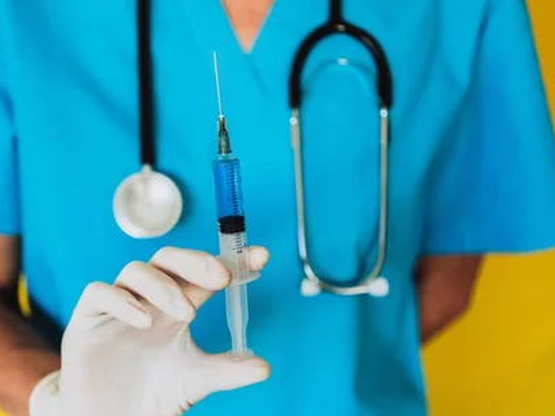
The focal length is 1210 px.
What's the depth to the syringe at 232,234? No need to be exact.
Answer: 622mm.
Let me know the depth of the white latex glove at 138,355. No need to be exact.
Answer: 632mm.
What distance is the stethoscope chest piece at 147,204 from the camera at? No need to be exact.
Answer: 677mm.
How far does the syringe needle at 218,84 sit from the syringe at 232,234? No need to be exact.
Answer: 112mm.
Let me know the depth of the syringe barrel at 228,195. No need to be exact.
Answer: 626mm.
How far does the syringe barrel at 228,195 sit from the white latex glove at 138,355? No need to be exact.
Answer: 96mm.
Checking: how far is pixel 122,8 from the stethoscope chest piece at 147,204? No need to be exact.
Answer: 113mm.
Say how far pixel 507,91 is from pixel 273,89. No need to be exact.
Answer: 162mm.
